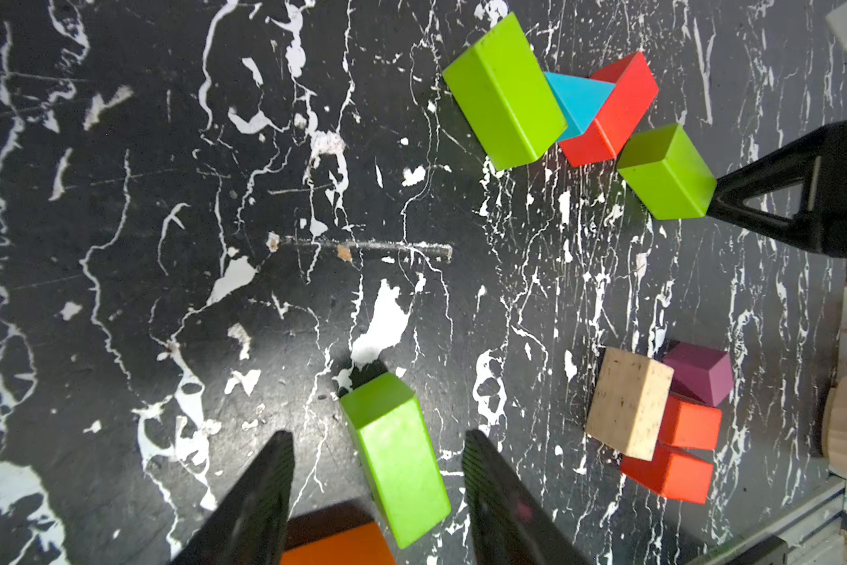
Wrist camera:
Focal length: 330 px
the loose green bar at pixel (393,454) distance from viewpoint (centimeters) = 14
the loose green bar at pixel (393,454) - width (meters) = 0.03
